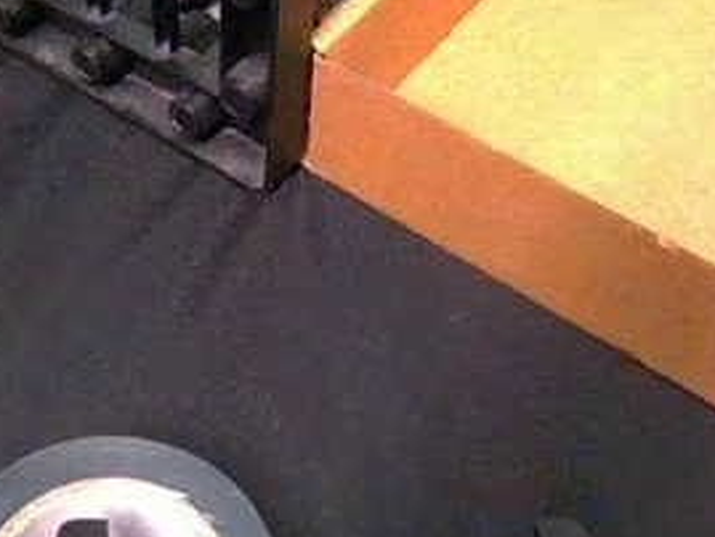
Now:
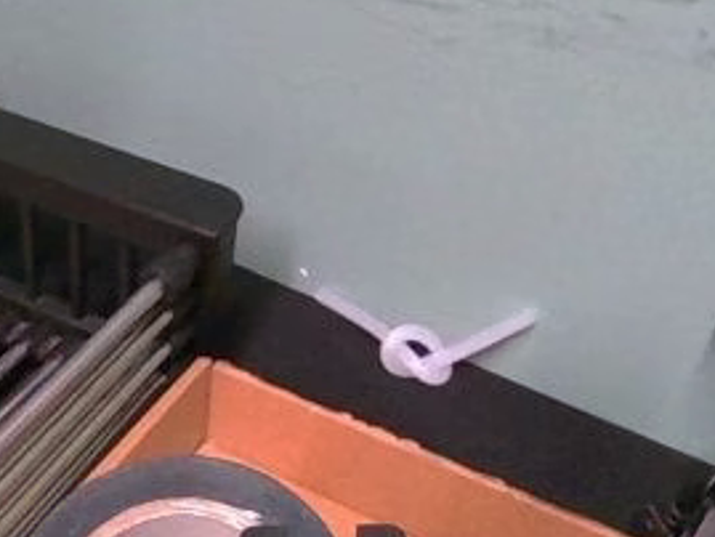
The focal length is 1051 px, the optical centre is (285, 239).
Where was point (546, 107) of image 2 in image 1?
out of view
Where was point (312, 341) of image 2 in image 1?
out of view
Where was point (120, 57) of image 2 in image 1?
out of view
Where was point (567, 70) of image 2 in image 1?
out of view
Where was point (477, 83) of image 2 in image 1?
out of view
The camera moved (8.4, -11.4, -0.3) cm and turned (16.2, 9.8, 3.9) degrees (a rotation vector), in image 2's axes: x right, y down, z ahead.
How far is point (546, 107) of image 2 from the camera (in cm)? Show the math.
In image 1: out of view, so can't triangulate
Depth ≈ 38.6 cm
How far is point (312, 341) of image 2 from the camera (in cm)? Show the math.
In image 1: out of view, so can't triangulate
Depth ≈ 46.5 cm
